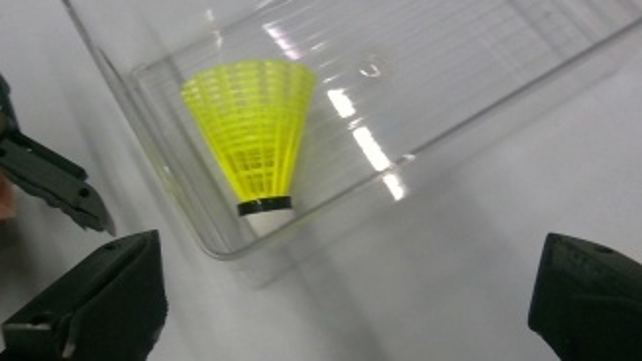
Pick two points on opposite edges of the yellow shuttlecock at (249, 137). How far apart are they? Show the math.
Actual size ≈ 4.8 cm
Endpoints: (215, 155), (307, 109)
Apparent size = √((307 − 215)² + (155 − 109)²) = 103 px
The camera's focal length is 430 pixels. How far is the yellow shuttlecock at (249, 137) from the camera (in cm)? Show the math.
Distance = focal length × actual size / apparent size = 430 × 4.8 / 103 = 20.0 cm
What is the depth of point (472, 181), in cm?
23.0
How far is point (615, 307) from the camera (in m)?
0.069
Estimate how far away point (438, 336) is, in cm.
20.9
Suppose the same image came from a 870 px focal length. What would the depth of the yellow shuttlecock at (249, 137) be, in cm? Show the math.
Distance = focal length × actual size / apparent size = 870 × 4.8 / 103 = 40.5 cm
